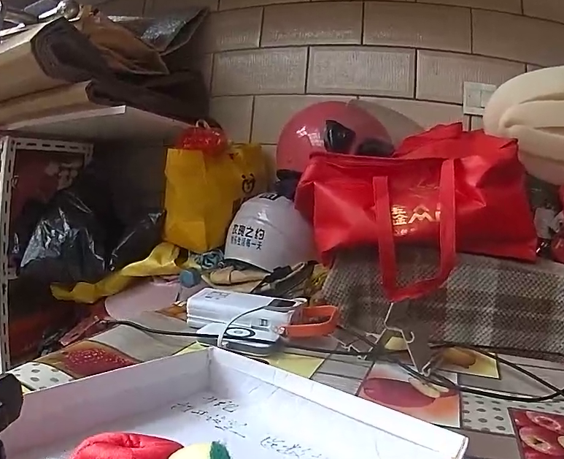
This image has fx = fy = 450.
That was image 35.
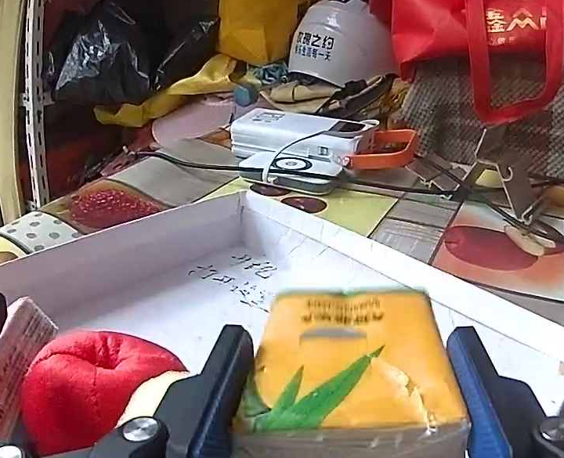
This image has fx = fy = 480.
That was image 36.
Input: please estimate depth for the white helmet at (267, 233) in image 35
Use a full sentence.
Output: The depth of the white helmet at (267, 233) in image 35 is 89.5 cm.
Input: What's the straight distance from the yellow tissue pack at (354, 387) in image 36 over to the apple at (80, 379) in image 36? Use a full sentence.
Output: Between the yellow tissue pack at (354, 387) in image 36 and the apple at (80, 379) in image 36, the distance is 10.8 cm.
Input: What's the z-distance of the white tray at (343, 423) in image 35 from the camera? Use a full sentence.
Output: The white tray at (343, 423) in image 35 sits 31.1 cm from the camera.
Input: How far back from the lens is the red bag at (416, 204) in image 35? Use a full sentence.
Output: Measured from the camera, the red bag at (416, 204) in image 35 is 70.0 cm away.
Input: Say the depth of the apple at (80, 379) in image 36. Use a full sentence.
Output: The range from the camera to the apple at (80, 379) in image 36 is 15.6 cm.
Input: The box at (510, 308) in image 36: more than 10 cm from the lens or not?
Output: Yes
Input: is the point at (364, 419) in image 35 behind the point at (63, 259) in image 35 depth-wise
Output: No
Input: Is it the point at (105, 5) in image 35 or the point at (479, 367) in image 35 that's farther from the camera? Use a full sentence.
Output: Ranking the point at (105, 5) in image 35 and the point at (479, 367) in image 35 by depth, the farther comes out as the point at (105, 5) in image 35.
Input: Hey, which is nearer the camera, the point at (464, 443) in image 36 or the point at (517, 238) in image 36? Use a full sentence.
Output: Out of the point at (464, 443) in image 36 and the point at (517, 238) in image 36, closest to the camera is the point at (464, 443) in image 36.
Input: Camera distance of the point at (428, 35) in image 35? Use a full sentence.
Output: The z-distance from the camera to the point at (428, 35) in image 35 is 101.6 cm.
